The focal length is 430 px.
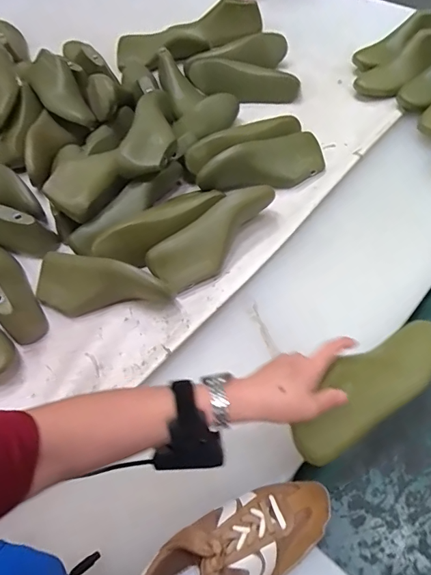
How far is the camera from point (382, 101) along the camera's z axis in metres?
0.875

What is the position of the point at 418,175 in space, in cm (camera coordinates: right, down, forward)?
(36.1, -20.0, 73.5)

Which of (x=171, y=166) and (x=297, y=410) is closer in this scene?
(x=297, y=410)

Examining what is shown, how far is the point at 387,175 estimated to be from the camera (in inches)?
29.24

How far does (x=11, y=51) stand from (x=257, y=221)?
2.401ft

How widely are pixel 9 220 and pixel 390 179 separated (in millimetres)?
636

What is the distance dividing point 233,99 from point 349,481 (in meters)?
0.731

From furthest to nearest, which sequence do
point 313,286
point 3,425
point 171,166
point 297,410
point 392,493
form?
point 171,166, point 313,286, point 392,493, point 297,410, point 3,425

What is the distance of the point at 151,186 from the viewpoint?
0.756m

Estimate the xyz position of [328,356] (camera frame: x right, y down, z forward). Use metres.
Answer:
(0.120, 0.073, 0.442)

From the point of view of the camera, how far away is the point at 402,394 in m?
0.465

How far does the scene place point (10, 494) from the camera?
35.3cm

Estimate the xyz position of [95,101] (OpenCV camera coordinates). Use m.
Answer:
(-0.203, -0.320, 0.790)

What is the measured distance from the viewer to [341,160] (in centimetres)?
80.7

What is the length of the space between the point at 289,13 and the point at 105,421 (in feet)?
4.086

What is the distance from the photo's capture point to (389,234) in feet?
2.292

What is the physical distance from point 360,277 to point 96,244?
16.22 inches

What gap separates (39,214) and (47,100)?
270 mm

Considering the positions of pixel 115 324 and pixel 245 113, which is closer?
pixel 115 324

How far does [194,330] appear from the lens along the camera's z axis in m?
0.636

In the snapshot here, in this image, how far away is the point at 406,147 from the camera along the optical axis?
755mm

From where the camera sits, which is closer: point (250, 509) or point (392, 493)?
point (250, 509)

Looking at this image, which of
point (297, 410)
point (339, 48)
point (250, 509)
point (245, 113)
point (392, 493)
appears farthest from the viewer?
point (339, 48)
